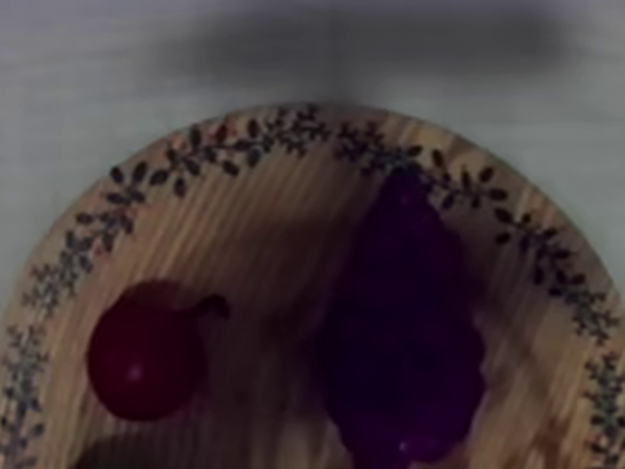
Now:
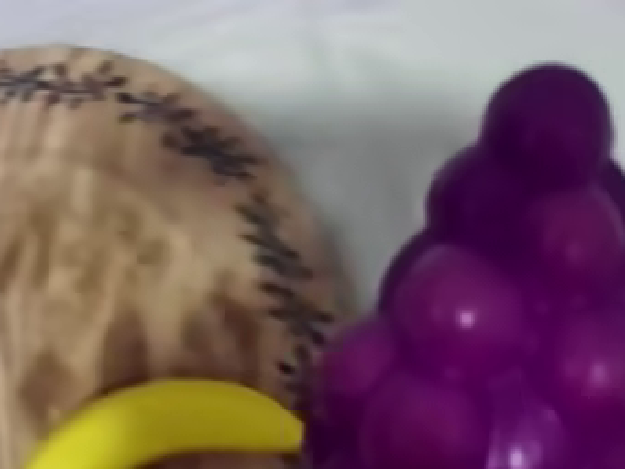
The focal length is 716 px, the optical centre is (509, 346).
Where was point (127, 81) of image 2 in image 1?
[509, 198]
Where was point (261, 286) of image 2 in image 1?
[587, 443]
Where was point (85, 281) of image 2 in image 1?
hidden
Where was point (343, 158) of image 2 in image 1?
out of view
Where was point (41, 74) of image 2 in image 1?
[417, 156]
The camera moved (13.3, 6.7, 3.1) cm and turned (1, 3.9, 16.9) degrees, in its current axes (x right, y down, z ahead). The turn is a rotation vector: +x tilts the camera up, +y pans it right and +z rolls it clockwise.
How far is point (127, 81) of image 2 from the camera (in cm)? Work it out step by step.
Same point in image 1: (509, 198)
Lens distortion: too large to triangulate
Depth by eye ≈ 27.0 cm
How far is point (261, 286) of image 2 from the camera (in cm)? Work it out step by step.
Same point in image 1: (587, 443)
Lens distortion: too large to triangulate
Depth by eye ≈ 29.4 cm
